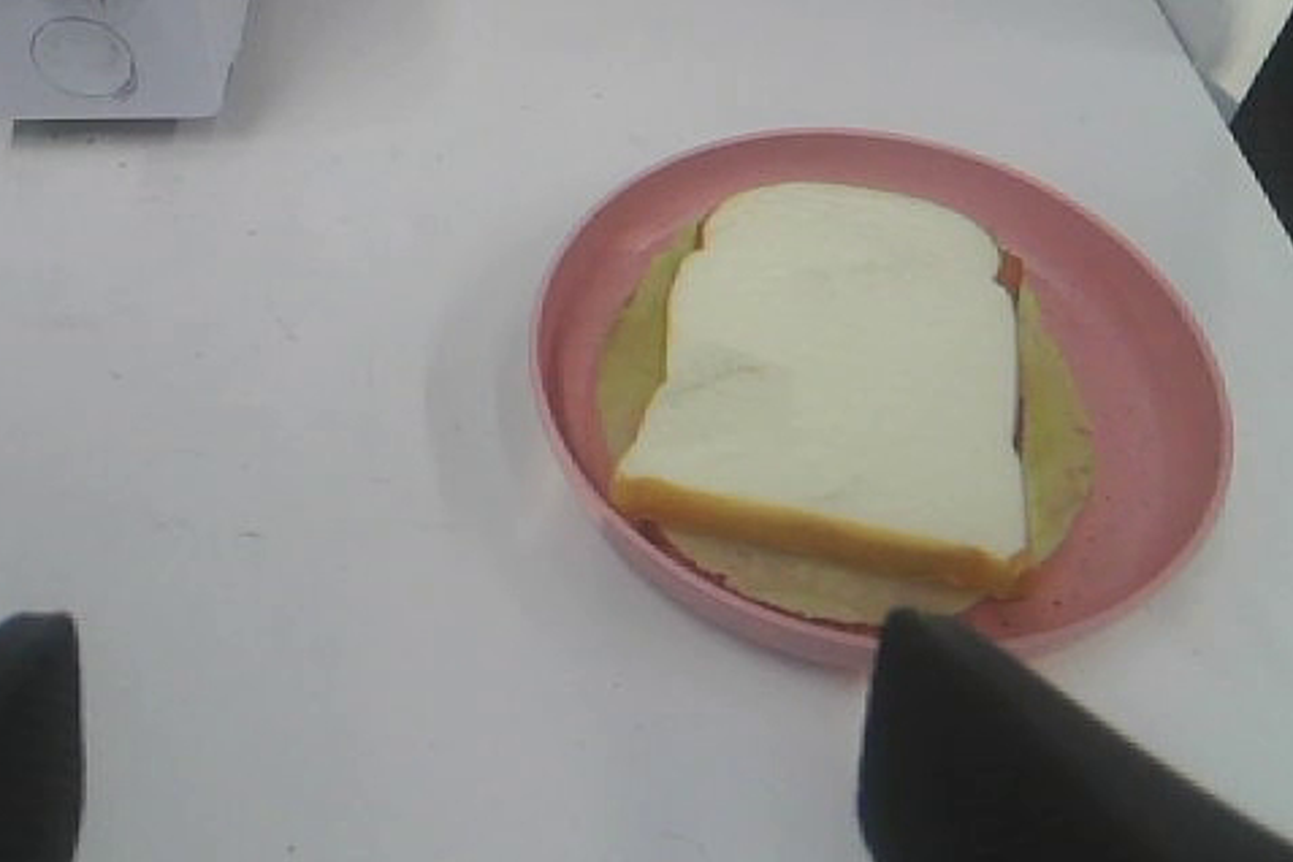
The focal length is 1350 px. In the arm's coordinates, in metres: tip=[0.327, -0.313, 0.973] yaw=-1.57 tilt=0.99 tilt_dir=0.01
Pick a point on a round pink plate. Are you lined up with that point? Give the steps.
Round pink plate: pixel (1158, 342)
Spot straight below the gripper: below the image
Error right in the image ~ 0.220 m
Error up in the image ~ 0.212 m
Image right, in the arm's axes = (cos(yaw), sin(yaw)) = (cos(-1.57), sin(-1.57)) = (0.001, -1.000)
Image up, in the arm's axes = (-sin(yaw), cos(yaw)) = (1.000, 0.001)
Move = error right * image right + error up * image up = 0.220 * (0.001, -1.000) + 0.212 * (1.000, 0.001) = (0.212, -0.220) m
Target = tip + move = (0.327, -0.313) + (0.212, -0.220) = (0.539, -0.533) m
Distance to move = sqrt(0.212**2 + (-0.220)**2) = 0.306 m
Lined up (within 0.02 m)? 0.306 >= 0.02, so no
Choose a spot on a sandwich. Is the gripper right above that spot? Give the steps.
Sandwich: pixel (841, 375)
Spot straight below the gripper: below the image
Error right in the image ~ 0.107 m
Error up in the image ~ 0.179 m
Image right, in the arm's axes = (cos(yaw), sin(yaw)) = (cos(-1.57), sin(-1.57)) = (0.001, -1.000)
Image up, in the arm's axes = (-sin(yaw), cos(yaw)) = (1.000, 0.001)
Move = error right * image right + error up * image up = 0.107 * (0.001, -1.000) + 0.179 * (1.000, 0.001) = (0.179, -0.107) m
Target = tip + move = (0.327, -0.313) + (0.179, -0.107) = (0.506, -0.420) m
Distance to move = sqrt(0.179**2 + (-0.107)**2) = 0.209 m
Lined up (within 0.02 m)? 0.209 >= 0.02, so no
